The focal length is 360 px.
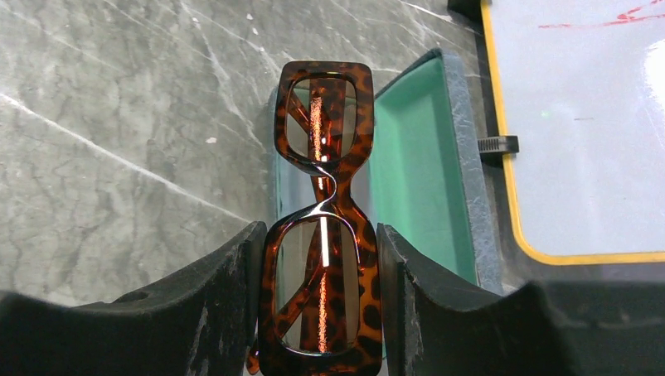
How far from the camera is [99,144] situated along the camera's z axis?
0.591 ft

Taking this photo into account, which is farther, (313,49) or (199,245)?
(313,49)

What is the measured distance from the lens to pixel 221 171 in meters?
0.203

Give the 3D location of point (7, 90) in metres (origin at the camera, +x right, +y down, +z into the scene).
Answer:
(-0.153, -0.046, 0.170)

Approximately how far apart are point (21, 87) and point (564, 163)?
0.327 metres

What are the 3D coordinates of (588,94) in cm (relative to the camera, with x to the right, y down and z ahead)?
(18.8, -6.9, 26.0)

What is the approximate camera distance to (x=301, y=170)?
0.505ft

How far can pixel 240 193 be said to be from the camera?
20.4 centimetres

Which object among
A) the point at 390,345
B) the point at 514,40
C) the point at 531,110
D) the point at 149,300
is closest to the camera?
the point at 149,300

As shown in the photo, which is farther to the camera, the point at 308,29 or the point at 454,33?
the point at 454,33

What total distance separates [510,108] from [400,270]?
0.246 m

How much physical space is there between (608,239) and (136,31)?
316 millimetres

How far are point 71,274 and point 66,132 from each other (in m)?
0.069

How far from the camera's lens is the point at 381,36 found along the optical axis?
0.946 ft

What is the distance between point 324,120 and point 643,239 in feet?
0.710

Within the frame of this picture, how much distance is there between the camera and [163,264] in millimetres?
178

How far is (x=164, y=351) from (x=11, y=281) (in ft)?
0.476

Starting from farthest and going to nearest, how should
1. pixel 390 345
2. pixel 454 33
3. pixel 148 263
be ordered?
pixel 454 33, pixel 148 263, pixel 390 345

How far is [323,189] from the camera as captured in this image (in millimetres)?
148

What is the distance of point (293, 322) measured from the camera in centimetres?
13.0

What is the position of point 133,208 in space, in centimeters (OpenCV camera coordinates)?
(-9.9, 1.0, 17.9)

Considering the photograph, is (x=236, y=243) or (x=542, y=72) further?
(x=542, y=72)

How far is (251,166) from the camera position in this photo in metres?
0.212
